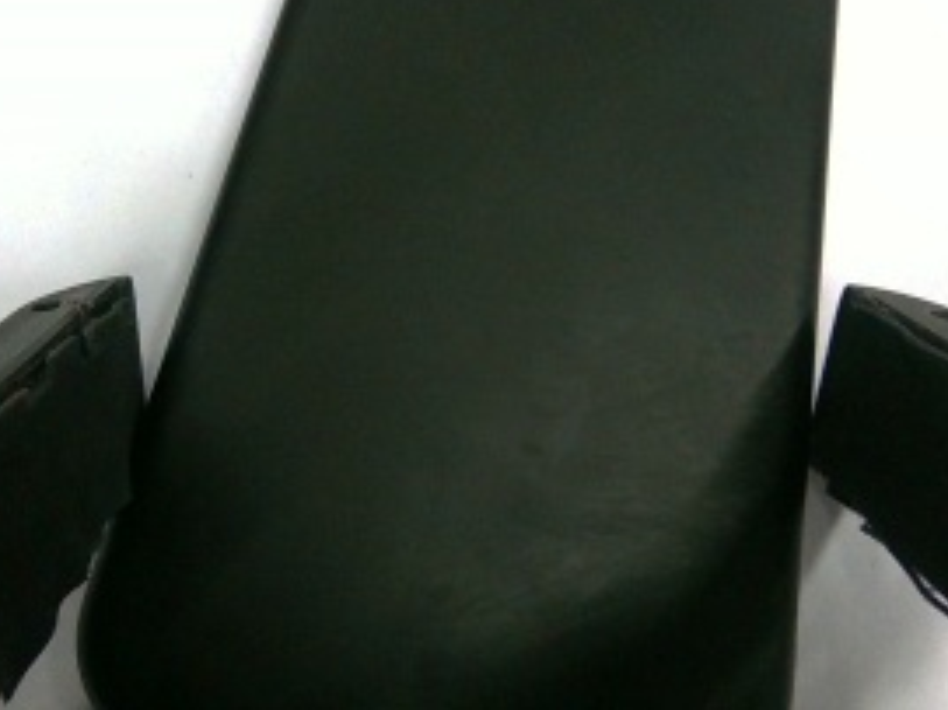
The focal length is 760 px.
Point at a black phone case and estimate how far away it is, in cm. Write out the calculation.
Location: (463, 515)
Edge pixels: (197, 272), (811, 312)
Size in pixels = sqrt((811 - 197)**2 + (312 - 272)**2) = 615 px
Actual size ~ 7.2 cm
Distance = focal length * actual size / size in pixels = 760 * 7.2 / 615 = 8.9 cm
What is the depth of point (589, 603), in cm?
7.9
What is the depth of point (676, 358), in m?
0.085
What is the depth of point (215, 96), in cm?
11.3
